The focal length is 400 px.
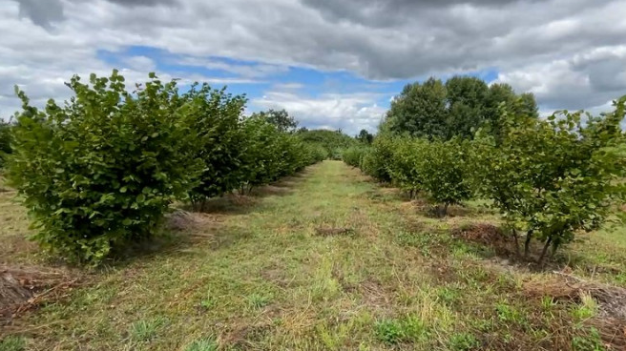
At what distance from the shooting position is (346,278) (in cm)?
497

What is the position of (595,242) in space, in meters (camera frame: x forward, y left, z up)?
(7.41, -5.53, -1.32)

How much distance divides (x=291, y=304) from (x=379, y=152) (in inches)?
613

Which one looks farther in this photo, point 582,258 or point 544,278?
point 582,258

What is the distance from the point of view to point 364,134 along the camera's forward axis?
70.6 metres

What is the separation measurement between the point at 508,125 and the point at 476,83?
4264cm

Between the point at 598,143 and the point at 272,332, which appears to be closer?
the point at 272,332

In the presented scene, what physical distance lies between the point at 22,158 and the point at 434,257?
5812 mm

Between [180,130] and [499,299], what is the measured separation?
4898 mm

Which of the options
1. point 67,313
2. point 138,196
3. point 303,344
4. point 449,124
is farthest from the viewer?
point 449,124

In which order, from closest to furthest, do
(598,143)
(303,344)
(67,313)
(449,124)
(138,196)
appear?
(303,344), (67,313), (598,143), (138,196), (449,124)

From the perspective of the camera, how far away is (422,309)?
3.97 metres

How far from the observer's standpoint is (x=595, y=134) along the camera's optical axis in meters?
4.79

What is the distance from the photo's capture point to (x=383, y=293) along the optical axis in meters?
4.50

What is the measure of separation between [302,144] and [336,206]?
20.1 meters

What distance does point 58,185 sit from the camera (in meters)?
5.21

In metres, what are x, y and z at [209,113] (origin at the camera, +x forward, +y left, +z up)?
(10.20, 2.60, 1.58)

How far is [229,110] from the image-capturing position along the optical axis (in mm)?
10583

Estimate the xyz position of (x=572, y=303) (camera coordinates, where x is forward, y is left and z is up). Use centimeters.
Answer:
(383, -260, -129)

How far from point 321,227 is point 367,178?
1717 centimetres

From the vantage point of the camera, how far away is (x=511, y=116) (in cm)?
569

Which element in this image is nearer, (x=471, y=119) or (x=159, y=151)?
(x=159, y=151)

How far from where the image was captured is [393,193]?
16.5 meters
